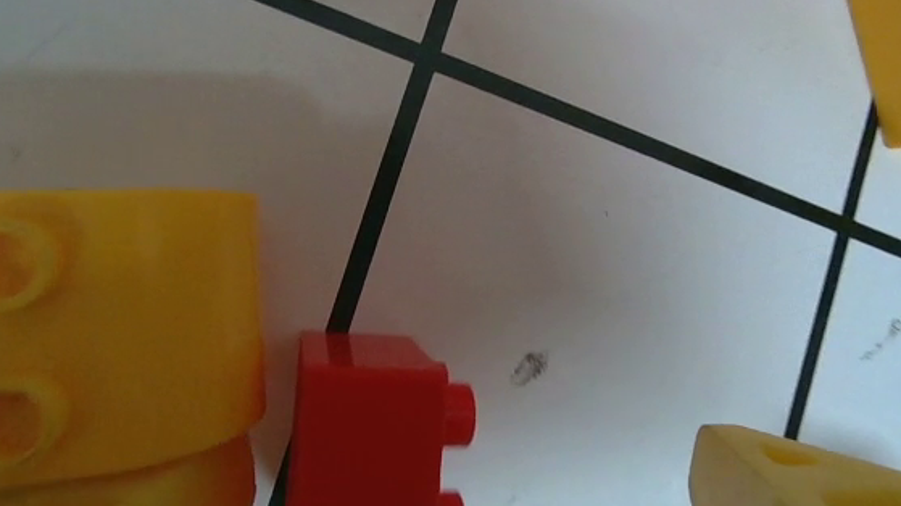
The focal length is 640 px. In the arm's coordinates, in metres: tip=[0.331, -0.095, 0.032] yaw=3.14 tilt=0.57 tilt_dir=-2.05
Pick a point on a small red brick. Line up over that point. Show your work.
Small red brick: at (373, 469)
Spot straight below the gripper: (472, 454)
Offset right in the picture ≈ -0.016 m
Offset up in the picture ≈ 0.002 m
Picture right, in the arm's axes = (cos(yaw), sin(yaw)) = (cos(3.14), sin(3.14)) = (-1.000, 0.002)
Picture up, in the arm's axes = (-sin(yaw), cos(yaw)) = (-0.002, -1.000)
Move = offset right × picture right + offset up × picture up = -0.016 × (-1.000, 0.002) + 0.002 × (-0.002, -1.000) = (0.016, -0.002) m
Goal = tip + move = (0.331, -0.095) + (0.016, -0.002) = (0.347, -0.097) m
Distance to move = √(0.016² + (-0.002)²) = 0.016 m
Lined up before the move (within 0.02 m)? 0.016 < 0.02, so yes
